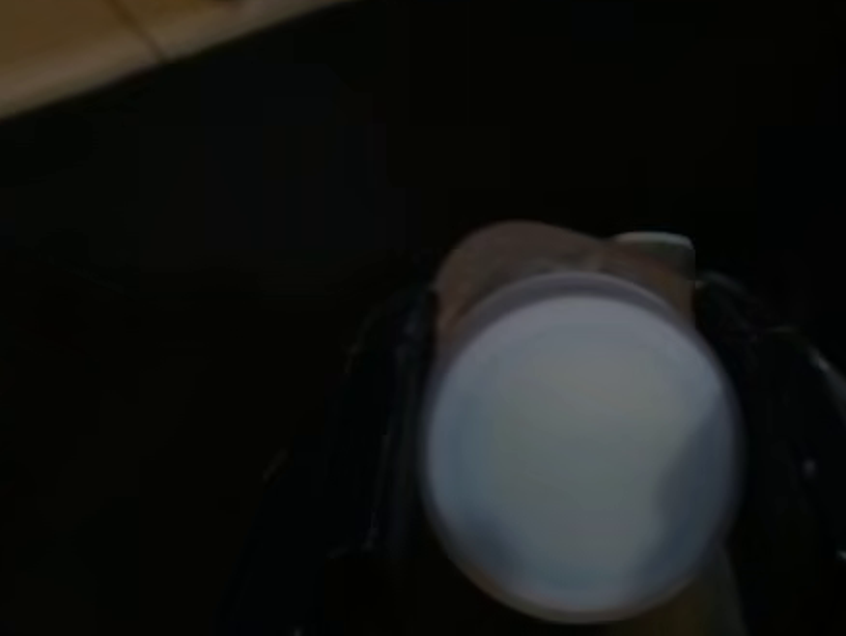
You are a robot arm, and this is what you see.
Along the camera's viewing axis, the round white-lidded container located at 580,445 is 3 in out.
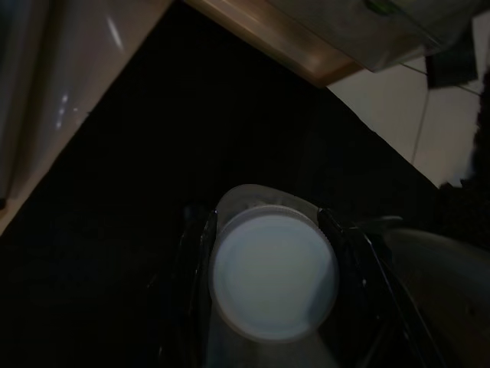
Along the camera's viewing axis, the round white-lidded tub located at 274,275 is 3 in out.
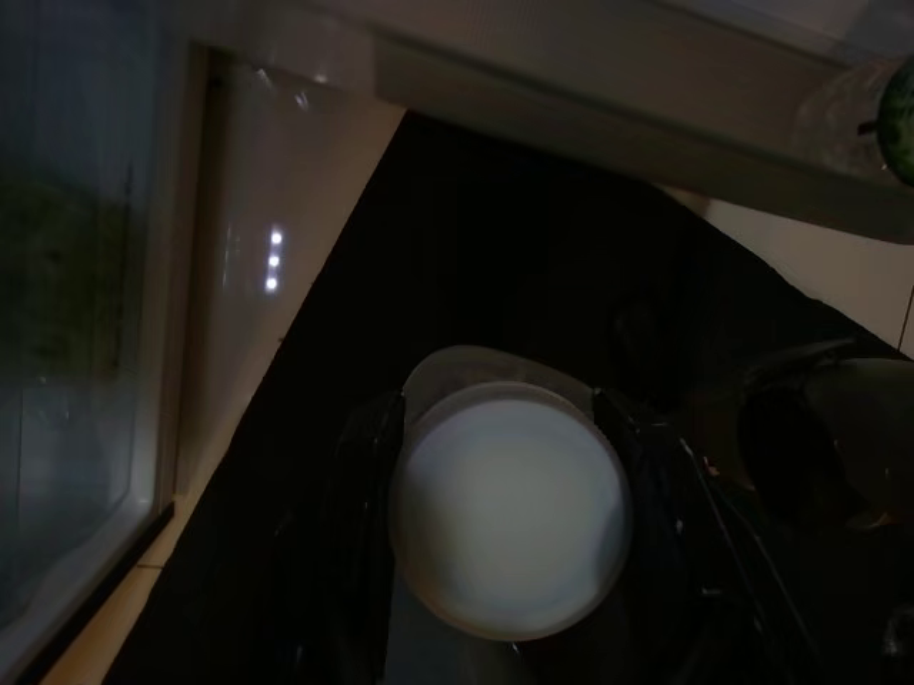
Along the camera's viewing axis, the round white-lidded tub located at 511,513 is 3 in out.
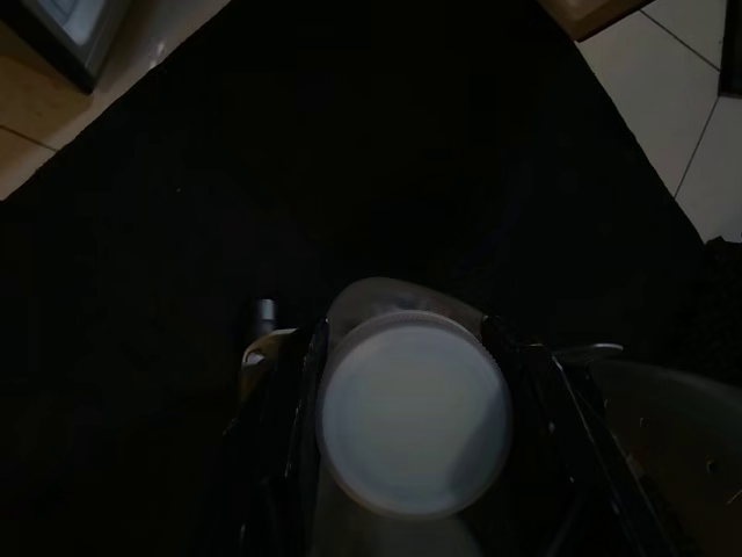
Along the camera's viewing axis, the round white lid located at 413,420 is 3 in out.
